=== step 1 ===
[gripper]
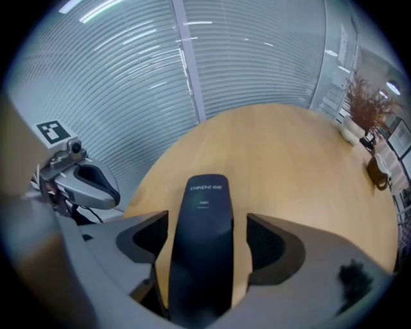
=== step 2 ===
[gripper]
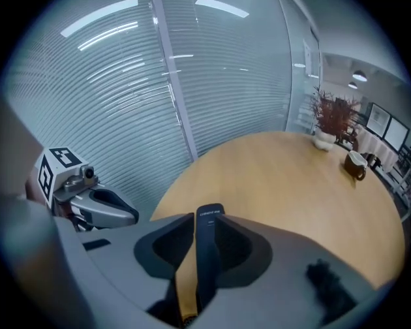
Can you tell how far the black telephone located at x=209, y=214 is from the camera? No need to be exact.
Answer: roughly 15 centimeters
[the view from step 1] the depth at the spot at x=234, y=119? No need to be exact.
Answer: roughly 28 centimeters
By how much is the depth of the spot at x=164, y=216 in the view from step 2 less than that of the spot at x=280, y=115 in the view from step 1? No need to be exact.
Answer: 5 centimeters
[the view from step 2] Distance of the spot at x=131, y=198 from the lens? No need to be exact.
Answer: roughly 48 centimeters
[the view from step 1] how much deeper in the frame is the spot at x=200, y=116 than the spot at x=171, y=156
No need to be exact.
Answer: roughly 21 centimeters
